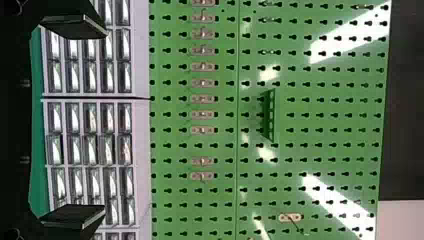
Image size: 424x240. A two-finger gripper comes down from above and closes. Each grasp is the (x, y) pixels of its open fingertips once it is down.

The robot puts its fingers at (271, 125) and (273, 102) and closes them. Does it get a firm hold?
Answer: No

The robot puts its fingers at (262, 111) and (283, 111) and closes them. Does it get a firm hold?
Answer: Yes

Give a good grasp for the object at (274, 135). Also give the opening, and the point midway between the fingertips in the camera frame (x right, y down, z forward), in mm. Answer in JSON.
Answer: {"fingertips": [[263, 115], [281, 118]], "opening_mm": 60, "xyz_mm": [183, -17, 665]}

